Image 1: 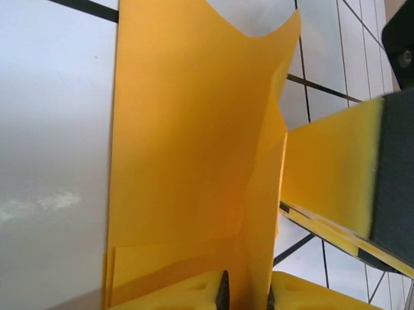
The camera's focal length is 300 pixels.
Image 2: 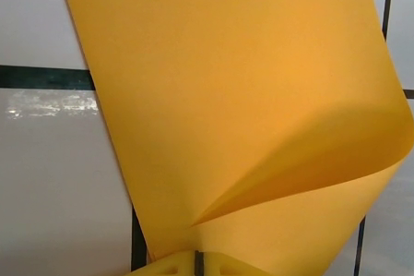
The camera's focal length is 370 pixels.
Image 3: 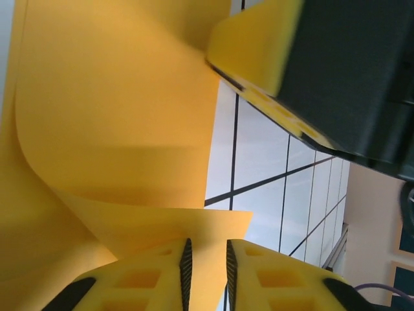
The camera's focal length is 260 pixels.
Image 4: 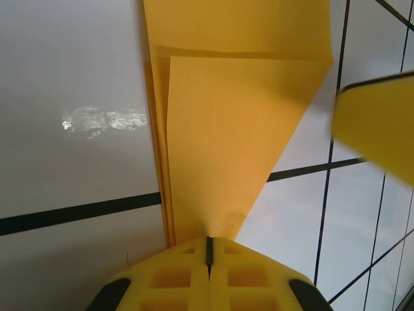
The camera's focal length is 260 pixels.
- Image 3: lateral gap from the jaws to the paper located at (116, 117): Left: 4 cm
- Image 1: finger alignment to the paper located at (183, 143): Left: 2 cm, up: 3 cm
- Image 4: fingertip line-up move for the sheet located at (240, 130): Right: 1 cm, up: 4 cm
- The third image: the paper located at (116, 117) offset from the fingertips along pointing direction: 3 cm
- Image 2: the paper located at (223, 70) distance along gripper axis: 2 cm
